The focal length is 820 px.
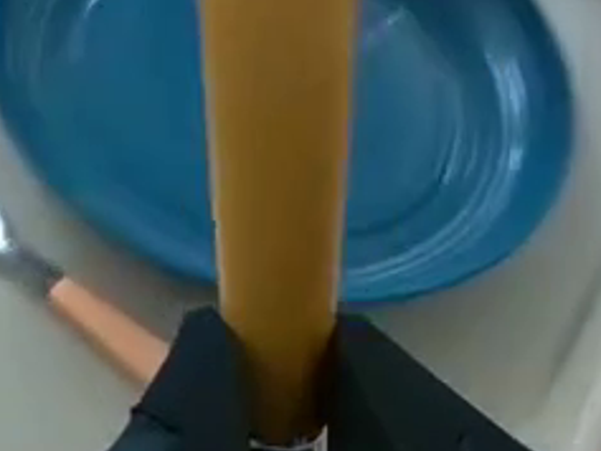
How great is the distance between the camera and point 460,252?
31.5cm

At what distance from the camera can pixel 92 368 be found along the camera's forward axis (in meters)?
0.260

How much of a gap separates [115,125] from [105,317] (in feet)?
0.286

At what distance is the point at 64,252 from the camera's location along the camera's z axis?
27.9cm

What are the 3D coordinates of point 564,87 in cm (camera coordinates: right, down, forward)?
(10.8, -5.7, 34.9)

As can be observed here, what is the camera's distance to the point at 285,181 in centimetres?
8.6

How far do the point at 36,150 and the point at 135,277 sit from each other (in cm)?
5.8

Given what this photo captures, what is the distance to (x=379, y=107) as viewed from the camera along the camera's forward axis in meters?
0.359

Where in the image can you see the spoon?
(272, 57)

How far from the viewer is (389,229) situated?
0.317 meters

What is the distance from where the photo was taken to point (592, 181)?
0.379 meters

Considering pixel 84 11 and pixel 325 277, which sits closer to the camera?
pixel 325 277

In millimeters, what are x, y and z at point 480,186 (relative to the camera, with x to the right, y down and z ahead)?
(72, -16, 339)

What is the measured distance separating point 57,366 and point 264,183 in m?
0.192

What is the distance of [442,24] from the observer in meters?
0.383

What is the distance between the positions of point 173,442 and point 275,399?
0.030 meters

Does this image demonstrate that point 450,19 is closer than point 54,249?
No

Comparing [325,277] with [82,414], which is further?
[82,414]
